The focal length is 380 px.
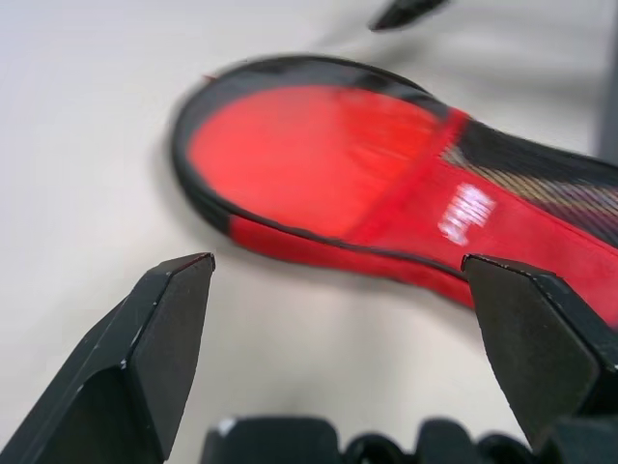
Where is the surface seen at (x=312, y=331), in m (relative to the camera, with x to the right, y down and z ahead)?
(0.002, 0.040, 0.157)

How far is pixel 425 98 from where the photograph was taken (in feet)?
0.801

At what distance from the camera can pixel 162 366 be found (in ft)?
0.222

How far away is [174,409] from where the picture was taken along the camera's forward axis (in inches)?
2.83

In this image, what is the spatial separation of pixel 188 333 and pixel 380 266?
100mm

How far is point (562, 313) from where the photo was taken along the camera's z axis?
0.218 ft

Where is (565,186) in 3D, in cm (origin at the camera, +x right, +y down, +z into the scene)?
(13.0, -2.4, 18.7)

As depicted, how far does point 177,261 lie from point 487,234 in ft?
0.459

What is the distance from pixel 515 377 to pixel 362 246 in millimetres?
93

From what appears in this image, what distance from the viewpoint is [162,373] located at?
0.068 meters

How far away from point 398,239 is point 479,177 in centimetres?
5.9

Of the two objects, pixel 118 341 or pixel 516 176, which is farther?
pixel 516 176

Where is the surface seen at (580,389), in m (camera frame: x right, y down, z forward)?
(0.045, 0.025, 0.061)

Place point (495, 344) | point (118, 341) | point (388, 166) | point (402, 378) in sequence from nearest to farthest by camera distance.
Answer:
point (118, 341), point (495, 344), point (402, 378), point (388, 166)

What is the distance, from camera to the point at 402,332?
16.1 cm

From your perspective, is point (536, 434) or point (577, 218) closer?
point (536, 434)

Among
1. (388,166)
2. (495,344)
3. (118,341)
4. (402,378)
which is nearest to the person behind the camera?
(118,341)

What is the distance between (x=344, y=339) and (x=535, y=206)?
11.0 cm

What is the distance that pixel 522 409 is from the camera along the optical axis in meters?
0.075

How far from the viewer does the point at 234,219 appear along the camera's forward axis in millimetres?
167

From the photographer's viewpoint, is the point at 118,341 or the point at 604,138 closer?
the point at 118,341

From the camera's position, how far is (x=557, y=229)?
0.166 metres
